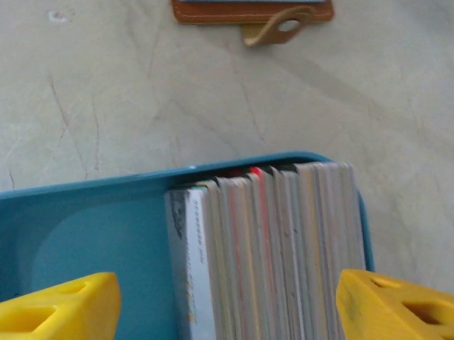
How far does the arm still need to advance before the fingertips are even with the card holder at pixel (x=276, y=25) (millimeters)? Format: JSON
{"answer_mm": 99}

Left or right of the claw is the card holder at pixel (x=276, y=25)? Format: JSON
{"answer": "right"}

